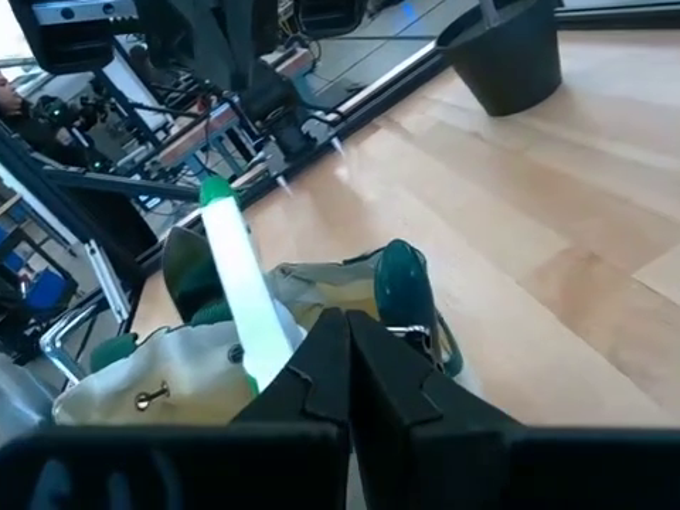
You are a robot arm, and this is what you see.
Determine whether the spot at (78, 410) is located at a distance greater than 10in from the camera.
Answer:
nope
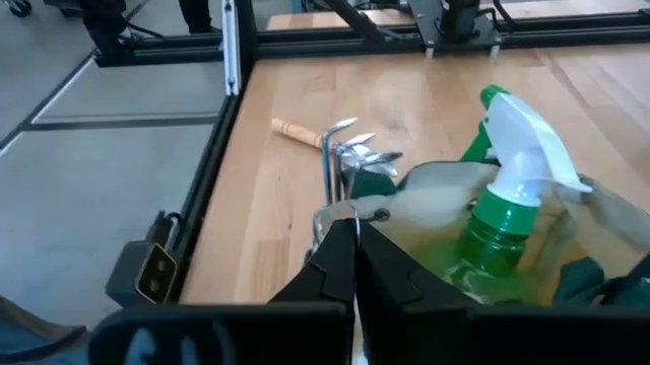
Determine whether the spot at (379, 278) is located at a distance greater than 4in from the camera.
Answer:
nope
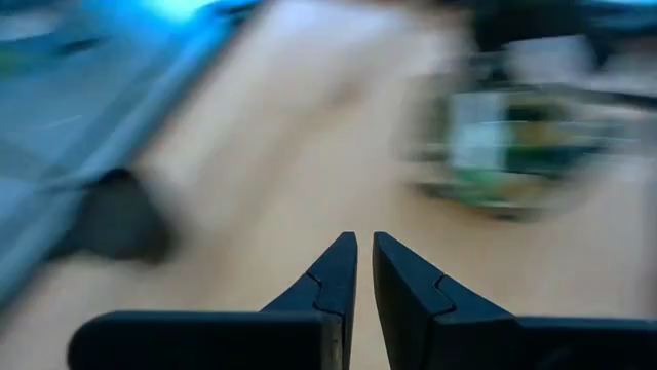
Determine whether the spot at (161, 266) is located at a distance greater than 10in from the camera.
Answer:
yep
